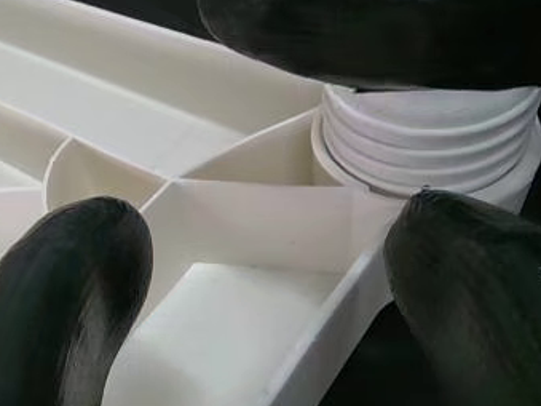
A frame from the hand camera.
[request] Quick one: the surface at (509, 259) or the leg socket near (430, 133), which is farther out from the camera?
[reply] The leg socket near (430, 133).
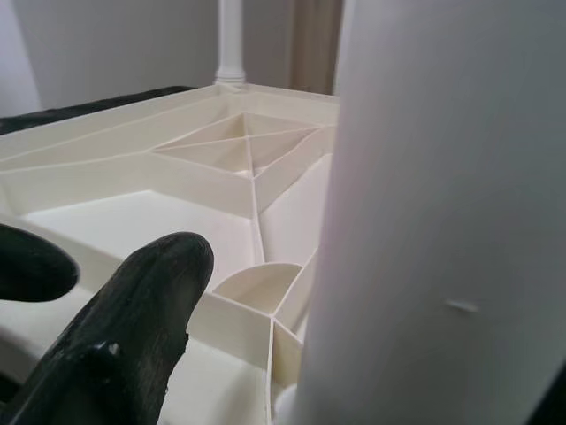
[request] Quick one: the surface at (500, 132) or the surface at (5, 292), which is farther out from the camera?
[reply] The surface at (5, 292).
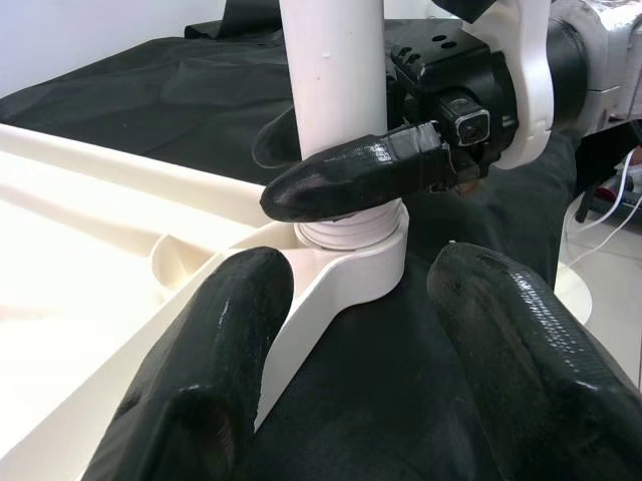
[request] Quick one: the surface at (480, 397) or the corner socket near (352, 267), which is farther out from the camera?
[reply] The corner socket near (352, 267).
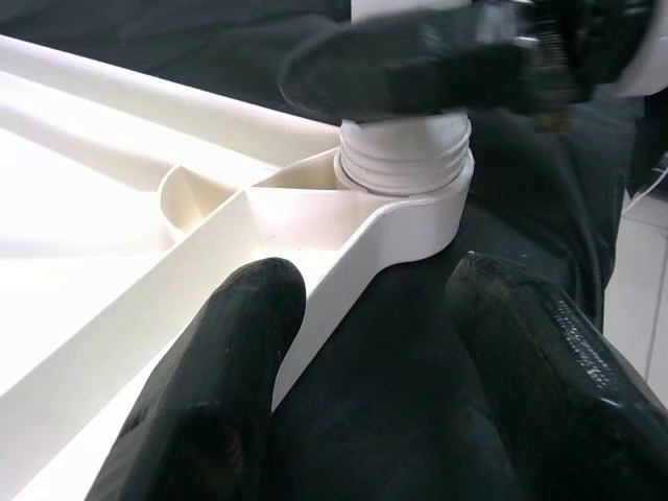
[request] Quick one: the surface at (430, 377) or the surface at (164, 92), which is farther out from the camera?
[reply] The surface at (164, 92).
